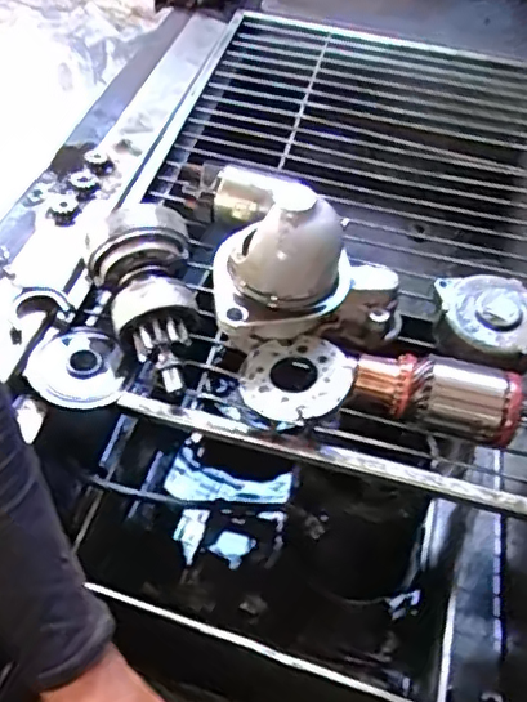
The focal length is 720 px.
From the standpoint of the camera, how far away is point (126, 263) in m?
0.540

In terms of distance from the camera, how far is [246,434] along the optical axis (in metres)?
0.510

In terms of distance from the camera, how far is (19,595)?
0.390 metres

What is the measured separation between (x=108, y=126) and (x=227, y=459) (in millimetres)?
358

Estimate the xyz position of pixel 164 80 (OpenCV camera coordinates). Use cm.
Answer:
(-11.5, -31.3, 80.6)

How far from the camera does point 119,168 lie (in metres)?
0.673

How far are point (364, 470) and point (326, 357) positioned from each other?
8.3 cm

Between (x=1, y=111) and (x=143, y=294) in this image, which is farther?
(x=1, y=111)

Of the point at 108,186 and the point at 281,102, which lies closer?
the point at 108,186

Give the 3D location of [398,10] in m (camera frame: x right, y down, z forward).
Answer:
(0.192, -0.482, 0.991)

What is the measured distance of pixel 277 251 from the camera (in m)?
0.491

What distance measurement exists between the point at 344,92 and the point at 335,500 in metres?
0.486

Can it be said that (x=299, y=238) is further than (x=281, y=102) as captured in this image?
No

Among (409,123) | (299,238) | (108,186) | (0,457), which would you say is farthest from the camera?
(409,123)

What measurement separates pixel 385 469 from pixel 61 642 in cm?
23.0

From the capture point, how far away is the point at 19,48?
1094mm

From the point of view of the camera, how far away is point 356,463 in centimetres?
50.3

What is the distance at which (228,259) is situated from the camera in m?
0.526

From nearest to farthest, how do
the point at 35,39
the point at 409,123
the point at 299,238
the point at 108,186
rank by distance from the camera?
the point at 299,238 → the point at 108,186 → the point at 409,123 → the point at 35,39

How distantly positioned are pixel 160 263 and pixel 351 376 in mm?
167

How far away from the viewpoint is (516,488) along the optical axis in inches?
20.31

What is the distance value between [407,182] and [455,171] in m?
0.064

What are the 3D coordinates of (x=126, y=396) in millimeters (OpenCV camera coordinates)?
(-99, 32, 521)
